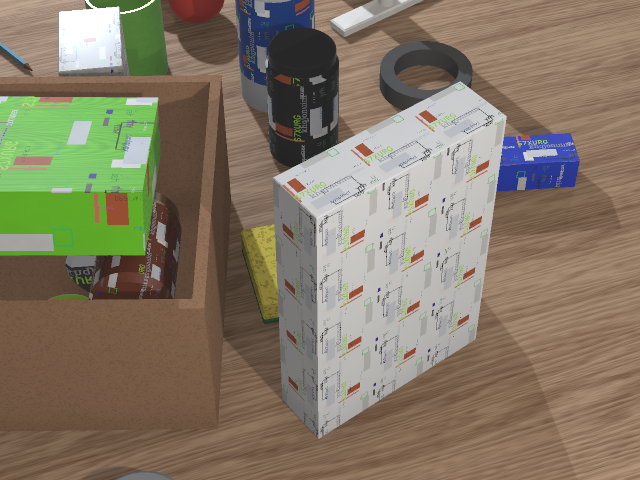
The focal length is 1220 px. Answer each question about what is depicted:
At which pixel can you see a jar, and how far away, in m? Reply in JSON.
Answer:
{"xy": [302, 95], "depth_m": 1.266}

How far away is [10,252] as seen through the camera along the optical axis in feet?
3.288

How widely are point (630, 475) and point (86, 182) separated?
53.7 cm

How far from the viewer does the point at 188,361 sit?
103.9cm

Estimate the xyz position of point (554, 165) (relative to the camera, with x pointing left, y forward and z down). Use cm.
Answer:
(-25.1, 130.3, -8.0)

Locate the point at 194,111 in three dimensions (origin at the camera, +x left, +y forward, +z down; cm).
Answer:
(12.5, 121.6, -12.8)

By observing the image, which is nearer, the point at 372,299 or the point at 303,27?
the point at 372,299

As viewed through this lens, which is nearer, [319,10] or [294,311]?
[294,311]

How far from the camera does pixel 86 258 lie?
1.168 m

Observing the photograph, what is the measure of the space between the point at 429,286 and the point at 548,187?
31.9 cm

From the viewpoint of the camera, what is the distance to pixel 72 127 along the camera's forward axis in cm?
109.6

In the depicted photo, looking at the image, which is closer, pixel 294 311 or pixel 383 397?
pixel 294 311

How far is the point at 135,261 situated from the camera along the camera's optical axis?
104.4 centimetres

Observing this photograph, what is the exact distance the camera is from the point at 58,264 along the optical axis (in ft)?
4.099

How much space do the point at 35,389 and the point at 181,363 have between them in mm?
135

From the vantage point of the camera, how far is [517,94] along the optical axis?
56.62 inches

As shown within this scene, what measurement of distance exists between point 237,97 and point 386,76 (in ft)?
0.581

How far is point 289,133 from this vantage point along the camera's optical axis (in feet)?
4.291
